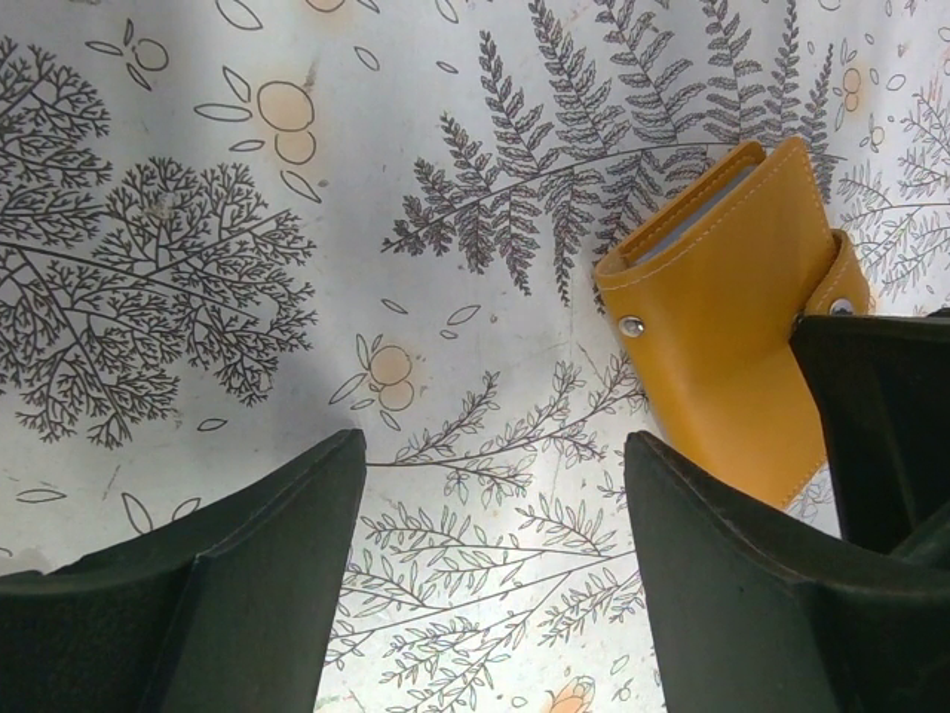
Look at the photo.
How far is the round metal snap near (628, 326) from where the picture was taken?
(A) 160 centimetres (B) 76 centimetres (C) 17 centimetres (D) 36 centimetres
C
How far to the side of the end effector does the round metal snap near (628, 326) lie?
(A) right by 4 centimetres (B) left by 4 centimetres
A
